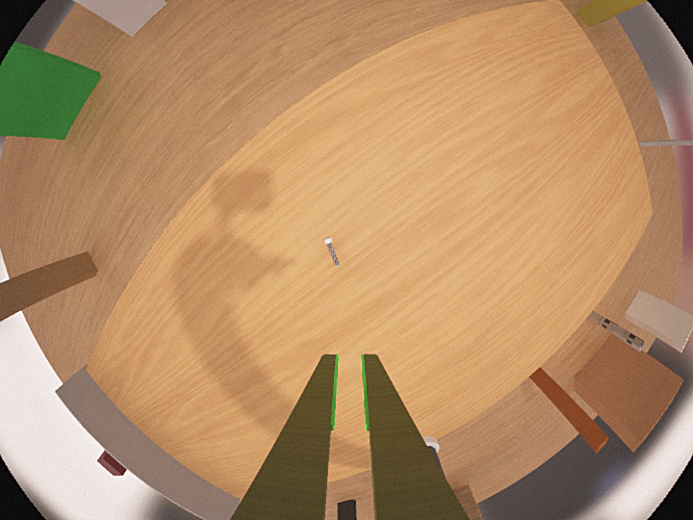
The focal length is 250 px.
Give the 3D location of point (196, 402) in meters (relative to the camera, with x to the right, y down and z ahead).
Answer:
(-0.308, 0.292, 0.384)

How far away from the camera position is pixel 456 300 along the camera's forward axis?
0.339m

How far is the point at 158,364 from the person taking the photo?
14.29 inches

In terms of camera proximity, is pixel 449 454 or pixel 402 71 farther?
pixel 449 454

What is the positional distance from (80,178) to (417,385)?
2279 millimetres

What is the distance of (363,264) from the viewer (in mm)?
323

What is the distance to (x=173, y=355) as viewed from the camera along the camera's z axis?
0.357m

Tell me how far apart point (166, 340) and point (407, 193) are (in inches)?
18.48

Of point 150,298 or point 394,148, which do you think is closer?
point 394,148

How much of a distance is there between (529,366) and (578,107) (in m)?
0.537

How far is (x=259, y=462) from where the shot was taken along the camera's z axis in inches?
17.13

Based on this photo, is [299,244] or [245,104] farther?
[245,104]

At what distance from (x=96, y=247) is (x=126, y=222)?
1.420 ft

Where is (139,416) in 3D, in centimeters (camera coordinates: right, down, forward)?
(-57.5, 43.4, 41.3)

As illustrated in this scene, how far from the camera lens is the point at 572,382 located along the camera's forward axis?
1478mm

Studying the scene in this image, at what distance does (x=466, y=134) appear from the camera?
0.928 ft

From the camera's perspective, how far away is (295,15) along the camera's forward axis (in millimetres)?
830
